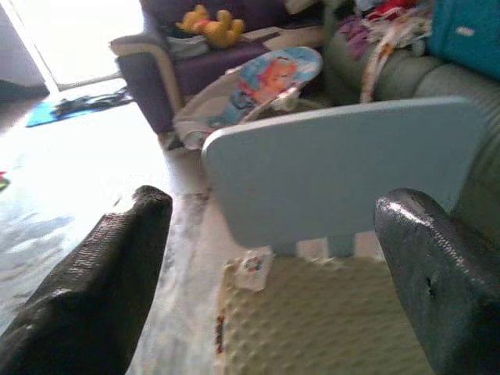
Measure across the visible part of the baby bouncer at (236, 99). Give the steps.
True span ≈ 66.9 cm
Edges: (174, 126), (321, 63)
Span in the image = √((321 - 174)² + (126 - 63)²) = 160 px
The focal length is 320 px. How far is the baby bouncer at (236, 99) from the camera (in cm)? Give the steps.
Depth = focal length · true span / span in the image = 320 · 66.9 / 160 = 133.8 cm
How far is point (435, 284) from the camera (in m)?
0.068
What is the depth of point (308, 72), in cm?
132.7
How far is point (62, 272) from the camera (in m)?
0.061
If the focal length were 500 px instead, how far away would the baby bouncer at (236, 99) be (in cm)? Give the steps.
Depth = focal length · true span / span in the image = 500 · 66.9 / 160 = 209.1 cm
